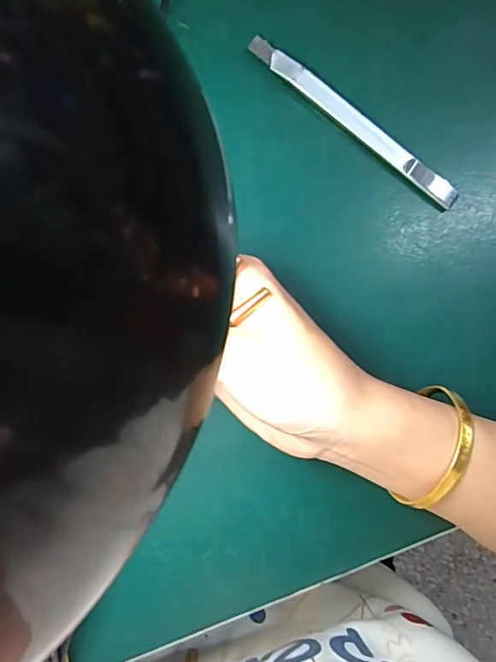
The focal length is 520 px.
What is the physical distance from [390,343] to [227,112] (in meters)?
0.153

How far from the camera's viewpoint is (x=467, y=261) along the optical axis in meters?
0.289

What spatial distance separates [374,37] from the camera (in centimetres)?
29.1

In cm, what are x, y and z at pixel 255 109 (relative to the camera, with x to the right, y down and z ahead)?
(0.4, -11.9, 28.0)

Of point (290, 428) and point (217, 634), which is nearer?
point (290, 428)

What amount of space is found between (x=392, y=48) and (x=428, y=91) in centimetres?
3.2

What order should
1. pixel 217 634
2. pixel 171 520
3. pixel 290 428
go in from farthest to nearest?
pixel 217 634
pixel 171 520
pixel 290 428

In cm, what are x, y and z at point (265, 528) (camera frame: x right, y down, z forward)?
(0.9, 10.3, 27.3)

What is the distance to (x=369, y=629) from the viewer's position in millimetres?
314

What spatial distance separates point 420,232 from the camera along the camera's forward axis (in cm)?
28.9

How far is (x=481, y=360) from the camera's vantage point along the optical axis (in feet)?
0.972

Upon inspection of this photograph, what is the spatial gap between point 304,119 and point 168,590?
0.260 metres

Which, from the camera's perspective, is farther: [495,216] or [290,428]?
[495,216]

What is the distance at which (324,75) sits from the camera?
0.936ft

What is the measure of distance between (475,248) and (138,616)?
0.265 m

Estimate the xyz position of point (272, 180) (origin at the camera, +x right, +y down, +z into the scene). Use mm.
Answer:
(13, -81, 281)

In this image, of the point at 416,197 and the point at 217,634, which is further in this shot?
the point at 217,634

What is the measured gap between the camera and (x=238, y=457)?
10.73 inches

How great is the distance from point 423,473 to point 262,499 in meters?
0.088

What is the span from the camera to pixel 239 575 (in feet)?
0.890

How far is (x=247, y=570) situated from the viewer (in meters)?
0.271

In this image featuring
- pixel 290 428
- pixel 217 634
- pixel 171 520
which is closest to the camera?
pixel 290 428

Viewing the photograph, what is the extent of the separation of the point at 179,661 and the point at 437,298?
31.5 cm
